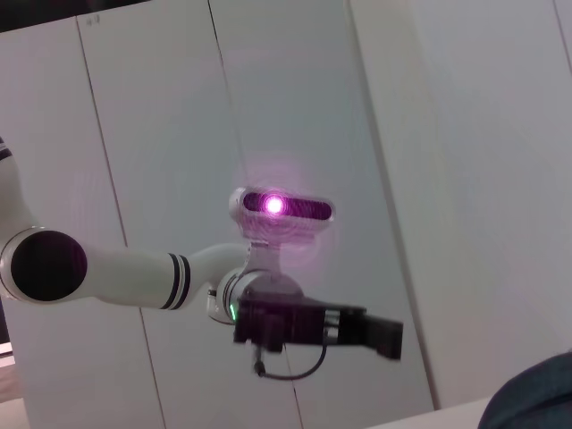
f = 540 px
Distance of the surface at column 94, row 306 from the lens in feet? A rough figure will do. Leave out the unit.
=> 5
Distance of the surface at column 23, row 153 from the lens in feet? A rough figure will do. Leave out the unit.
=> 5
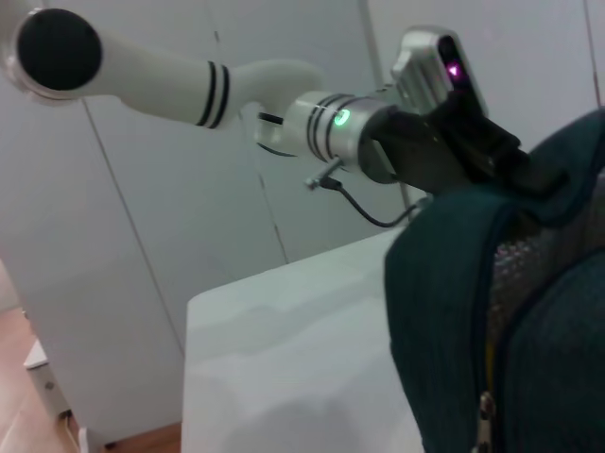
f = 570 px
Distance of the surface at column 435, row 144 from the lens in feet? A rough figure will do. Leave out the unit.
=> 1
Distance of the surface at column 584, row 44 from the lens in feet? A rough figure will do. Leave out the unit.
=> 2
